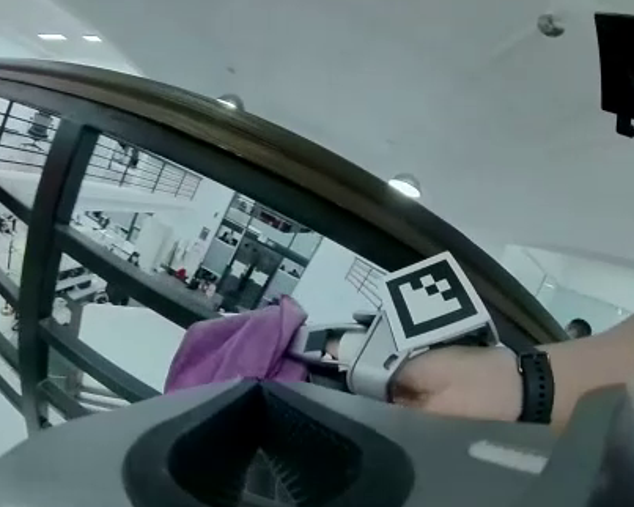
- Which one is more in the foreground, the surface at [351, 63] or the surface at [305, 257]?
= surface at [351, 63]
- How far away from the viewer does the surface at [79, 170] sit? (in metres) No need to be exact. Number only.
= 0.2
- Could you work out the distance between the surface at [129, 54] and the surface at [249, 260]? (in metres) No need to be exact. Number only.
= 6.4
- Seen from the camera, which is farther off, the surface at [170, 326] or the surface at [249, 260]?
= surface at [249, 260]
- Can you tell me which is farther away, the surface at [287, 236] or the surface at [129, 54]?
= surface at [287, 236]
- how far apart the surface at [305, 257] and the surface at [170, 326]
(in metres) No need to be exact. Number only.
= 6.3
